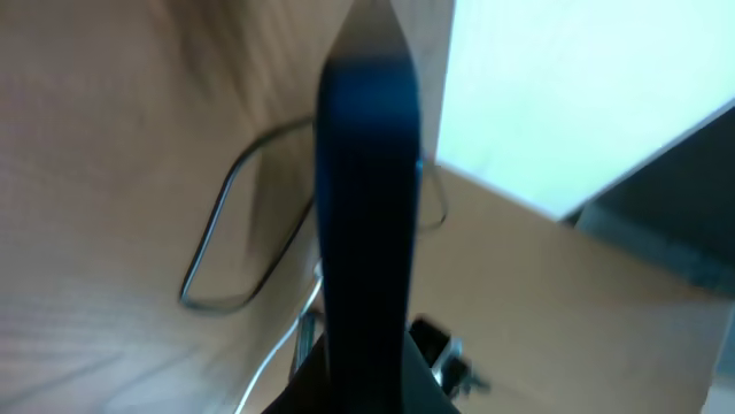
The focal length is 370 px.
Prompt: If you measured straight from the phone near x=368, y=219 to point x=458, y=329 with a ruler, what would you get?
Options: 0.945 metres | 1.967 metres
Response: 0.945 metres

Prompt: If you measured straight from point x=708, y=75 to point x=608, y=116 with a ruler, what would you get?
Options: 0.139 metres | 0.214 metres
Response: 0.139 metres

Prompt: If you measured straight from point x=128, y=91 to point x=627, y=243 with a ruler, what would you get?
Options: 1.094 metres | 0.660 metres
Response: 1.094 metres

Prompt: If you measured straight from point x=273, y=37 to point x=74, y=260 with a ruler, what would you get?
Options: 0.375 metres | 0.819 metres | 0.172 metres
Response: 0.172 metres

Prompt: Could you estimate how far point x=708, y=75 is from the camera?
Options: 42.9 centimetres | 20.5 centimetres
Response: 42.9 centimetres

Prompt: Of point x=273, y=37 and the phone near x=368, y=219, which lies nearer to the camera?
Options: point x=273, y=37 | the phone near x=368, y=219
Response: the phone near x=368, y=219

